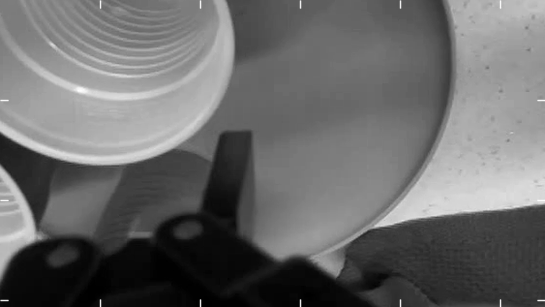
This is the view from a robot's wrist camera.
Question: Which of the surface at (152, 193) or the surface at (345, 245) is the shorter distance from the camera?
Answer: surface at (152, 193)

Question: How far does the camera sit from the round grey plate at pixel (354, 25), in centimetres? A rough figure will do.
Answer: 34

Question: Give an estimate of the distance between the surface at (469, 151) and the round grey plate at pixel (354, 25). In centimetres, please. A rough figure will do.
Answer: 10

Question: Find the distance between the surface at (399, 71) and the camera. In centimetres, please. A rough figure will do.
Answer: 35

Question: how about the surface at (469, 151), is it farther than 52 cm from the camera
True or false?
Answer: false

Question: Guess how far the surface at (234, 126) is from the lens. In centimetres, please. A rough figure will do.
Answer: 38

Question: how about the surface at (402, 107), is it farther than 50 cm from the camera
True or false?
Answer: false

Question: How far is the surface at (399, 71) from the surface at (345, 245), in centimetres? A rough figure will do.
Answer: 11

